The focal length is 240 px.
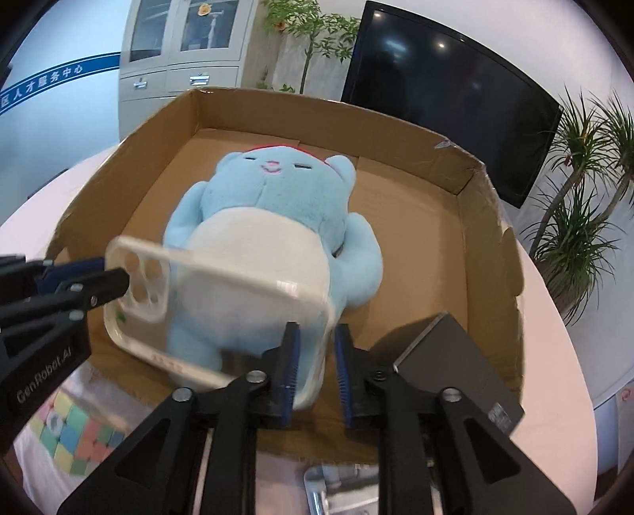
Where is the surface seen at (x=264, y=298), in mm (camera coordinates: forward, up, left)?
(132, -21, 28)

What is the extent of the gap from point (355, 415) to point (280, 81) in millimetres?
1412

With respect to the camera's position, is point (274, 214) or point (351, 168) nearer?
point (274, 214)

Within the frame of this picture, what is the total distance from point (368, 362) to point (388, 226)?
208 millimetres

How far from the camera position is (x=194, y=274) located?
132mm

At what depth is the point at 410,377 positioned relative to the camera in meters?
0.10

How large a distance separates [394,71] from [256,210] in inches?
40.10

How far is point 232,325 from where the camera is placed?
13.5cm

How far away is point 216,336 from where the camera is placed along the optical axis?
13.8 cm

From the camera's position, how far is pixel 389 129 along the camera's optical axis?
0.910ft

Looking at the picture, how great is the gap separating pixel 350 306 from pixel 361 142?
0.777 ft

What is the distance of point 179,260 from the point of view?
0.13 metres

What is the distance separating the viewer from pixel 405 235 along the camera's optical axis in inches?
10.58

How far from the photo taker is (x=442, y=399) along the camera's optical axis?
62mm

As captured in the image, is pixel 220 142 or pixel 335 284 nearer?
pixel 335 284

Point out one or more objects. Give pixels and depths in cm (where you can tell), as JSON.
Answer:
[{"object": "dark grey flat block", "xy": [448, 357], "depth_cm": 10.4}, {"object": "open cardboard box", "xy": [491, 245], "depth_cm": 22.2}, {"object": "clear phone case", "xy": [246, 277]}, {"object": "blue plush toy", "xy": [268, 199], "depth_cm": 15.0}, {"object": "pastel puzzle cube", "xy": [75, 435]}]

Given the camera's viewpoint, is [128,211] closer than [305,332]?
No

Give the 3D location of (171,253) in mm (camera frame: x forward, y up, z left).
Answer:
(126, 5, 84)
